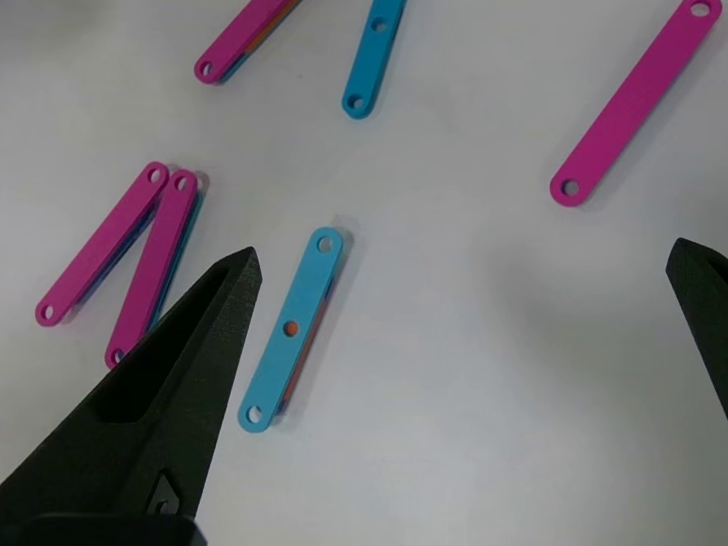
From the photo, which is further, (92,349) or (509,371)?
(92,349)

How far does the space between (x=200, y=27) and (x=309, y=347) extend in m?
0.237

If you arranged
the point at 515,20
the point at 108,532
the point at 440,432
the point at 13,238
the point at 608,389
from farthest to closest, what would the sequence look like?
the point at 13,238 > the point at 515,20 > the point at 440,432 > the point at 608,389 > the point at 108,532

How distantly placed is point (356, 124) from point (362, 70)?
0.102 feet

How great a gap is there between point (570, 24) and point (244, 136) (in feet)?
0.673

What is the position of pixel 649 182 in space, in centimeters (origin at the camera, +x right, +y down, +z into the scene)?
(14.4, -4.6, 25.4)

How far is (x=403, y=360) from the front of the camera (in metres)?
0.282

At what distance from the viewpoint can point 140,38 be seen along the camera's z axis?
1.299ft

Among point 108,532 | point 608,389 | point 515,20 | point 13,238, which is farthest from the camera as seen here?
point 13,238

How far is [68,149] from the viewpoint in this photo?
0.399 metres

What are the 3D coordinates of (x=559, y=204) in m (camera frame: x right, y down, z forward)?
(0.102, -0.036, 0.268)

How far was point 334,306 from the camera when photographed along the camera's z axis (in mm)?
302

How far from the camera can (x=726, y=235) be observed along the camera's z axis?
0.237 metres

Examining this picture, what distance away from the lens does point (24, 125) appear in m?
0.419

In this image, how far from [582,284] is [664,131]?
3.54 inches

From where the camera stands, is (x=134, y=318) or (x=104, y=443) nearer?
(x=104, y=443)

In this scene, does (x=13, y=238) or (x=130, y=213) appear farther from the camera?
(x=13, y=238)

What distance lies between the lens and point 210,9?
37.8 centimetres

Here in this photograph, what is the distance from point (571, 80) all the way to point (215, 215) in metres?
0.224

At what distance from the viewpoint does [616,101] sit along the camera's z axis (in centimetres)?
25.5

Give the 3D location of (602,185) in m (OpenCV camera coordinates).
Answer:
(0.123, -0.045, 0.262)

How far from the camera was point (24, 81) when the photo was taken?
1.405 feet

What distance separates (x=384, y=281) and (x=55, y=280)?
0.232m
